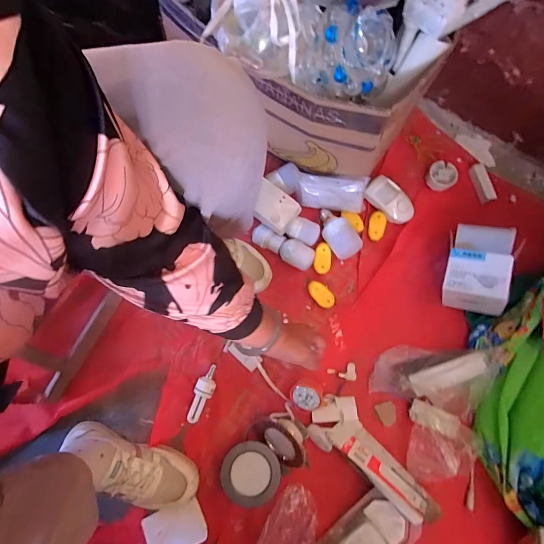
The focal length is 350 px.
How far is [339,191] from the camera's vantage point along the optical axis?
0.64 meters

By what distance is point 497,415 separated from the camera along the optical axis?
597 millimetres

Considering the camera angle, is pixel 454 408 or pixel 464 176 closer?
pixel 454 408

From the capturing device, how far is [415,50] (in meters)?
0.49

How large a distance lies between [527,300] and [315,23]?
1.856 ft

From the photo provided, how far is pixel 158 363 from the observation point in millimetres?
659

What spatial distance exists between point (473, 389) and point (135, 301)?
0.59 meters

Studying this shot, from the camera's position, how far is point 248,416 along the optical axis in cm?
62.9

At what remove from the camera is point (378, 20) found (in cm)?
44.1

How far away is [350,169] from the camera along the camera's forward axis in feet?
2.07

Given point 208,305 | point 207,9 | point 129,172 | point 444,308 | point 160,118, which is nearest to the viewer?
point 129,172

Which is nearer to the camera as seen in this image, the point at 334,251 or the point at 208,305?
the point at 208,305

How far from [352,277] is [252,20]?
46.2 centimetres

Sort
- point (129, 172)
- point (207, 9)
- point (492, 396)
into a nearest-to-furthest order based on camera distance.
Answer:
point (129, 172) < point (207, 9) < point (492, 396)

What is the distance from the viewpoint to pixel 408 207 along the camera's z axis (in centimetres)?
71.2

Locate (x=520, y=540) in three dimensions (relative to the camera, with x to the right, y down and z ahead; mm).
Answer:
(413, 445, 574)

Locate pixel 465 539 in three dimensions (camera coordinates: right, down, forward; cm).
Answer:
(35.2, 48.6, 62.8)

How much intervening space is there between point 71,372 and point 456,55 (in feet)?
3.08

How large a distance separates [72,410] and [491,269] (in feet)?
2.56

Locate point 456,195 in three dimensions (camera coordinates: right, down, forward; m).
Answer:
(0.398, -0.164, 0.744)

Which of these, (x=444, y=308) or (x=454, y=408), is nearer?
(x=454, y=408)

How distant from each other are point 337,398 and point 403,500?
0.18 m

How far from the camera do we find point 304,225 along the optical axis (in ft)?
2.23
